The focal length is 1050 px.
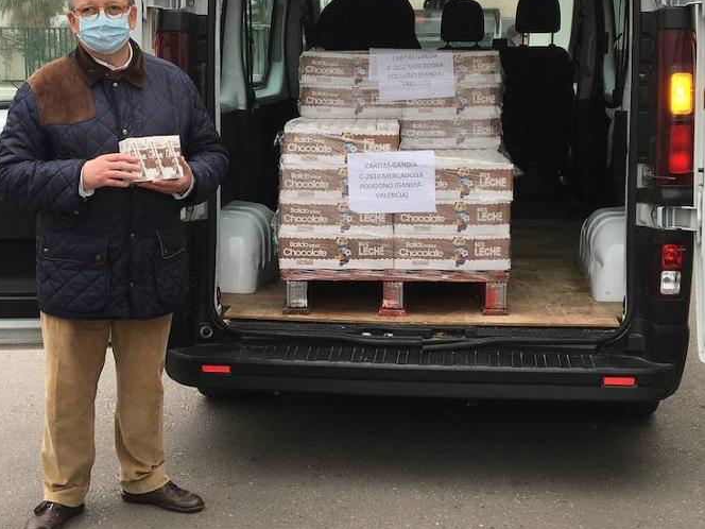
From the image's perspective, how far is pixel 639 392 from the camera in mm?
3756

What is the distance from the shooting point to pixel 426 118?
14.8 ft

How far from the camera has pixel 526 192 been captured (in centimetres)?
706

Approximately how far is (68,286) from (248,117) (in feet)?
6.59

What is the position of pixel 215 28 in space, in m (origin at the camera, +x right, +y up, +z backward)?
(-0.51, 0.88, -3.90)

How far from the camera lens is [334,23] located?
5.77 meters

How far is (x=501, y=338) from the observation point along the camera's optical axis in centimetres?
400

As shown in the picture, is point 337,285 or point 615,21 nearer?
point 337,285

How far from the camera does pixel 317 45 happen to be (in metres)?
5.87

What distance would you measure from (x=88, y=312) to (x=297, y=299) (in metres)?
1.07

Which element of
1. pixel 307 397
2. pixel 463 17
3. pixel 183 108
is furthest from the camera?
pixel 463 17

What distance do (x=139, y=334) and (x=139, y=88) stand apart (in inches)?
33.8

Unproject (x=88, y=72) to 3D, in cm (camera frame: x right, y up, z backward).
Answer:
(-88, 64, -350)

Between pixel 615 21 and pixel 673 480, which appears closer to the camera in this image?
pixel 673 480

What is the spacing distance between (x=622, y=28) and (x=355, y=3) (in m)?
1.45

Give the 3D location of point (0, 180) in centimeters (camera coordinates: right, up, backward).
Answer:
(-114, 27, -341)

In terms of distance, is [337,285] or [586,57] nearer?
[337,285]

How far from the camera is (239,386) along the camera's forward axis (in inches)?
154

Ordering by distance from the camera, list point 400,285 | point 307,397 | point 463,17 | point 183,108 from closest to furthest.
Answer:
point 183,108 → point 400,285 → point 307,397 → point 463,17

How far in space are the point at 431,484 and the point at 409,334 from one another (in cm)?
61

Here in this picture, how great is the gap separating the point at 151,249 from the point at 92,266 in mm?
200

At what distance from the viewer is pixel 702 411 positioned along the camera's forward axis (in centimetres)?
503

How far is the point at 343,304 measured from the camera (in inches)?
179
